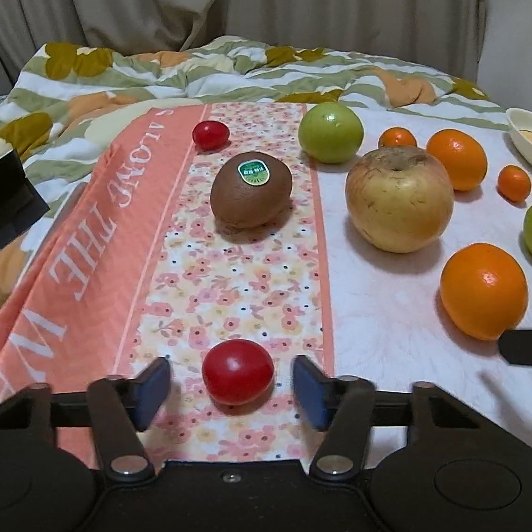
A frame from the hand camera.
Tell me which is smaller in real life, the small round red fruit at pixel <237, 369> or the brown kiwi.
Answer:
small round red fruit
To reach the brown kiwi, which vertical direction in the picture must the small round red fruit at pixel <237, 369> travel?
Answer:
up
